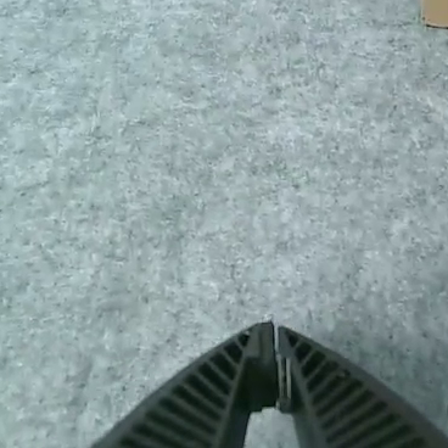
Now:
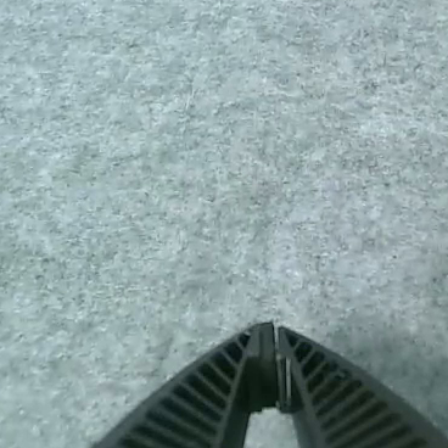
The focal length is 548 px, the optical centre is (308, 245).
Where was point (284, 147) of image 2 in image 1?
[192, 160]
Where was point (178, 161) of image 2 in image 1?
[86, 184]
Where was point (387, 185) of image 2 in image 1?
[297, 187]
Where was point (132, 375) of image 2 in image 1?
[51, 407]
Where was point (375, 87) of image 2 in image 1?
[280, 91]
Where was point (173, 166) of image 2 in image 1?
[81, 189]
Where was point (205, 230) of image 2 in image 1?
[117, 251]
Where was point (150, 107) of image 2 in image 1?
[55, 133]
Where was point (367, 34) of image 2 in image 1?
[268, 40]
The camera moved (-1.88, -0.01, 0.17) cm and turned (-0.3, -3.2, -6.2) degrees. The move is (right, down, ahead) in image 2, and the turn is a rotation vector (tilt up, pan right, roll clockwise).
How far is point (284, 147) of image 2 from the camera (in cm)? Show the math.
Match in image 1: (192, 160)
Lens distortion: small
With the camera's turn undone = (192, 160) rotated by (0.3, 3.2, 6.2) degrees = (233, 148)
Shift in x = 233 - 284 = -51 px
Pixels from centre = 233 - 308 = -75 px
Depth = (focal length * move right - pixels from centre * move ahead) / shift = (548 * (-1.88) - (-75) * 0.17) / (-51) = (-1030.24 - (-12.75)) / (-51) = -1017.49 / (-51) = 20.0 cm
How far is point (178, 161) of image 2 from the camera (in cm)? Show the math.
Match in image 1: (86, 184)
Lens distortion: small
With the camera's turn undone = (86, 184) rotated by (0.3, 3.2, 6.2) degrees = (128, 161)
Shift in x = 128 - 178 = -50 px
Pixels from centre = 128 - 308 = -180 px
Depth = (focal length * move right - pixels from centre * move ahead) / shift = (548 * (-1.88) - (-180) * 0.17) / (-50) = (-1030.24 - (-30.6)) / (-50) = -999.64 / (-50) = 20.0 cm
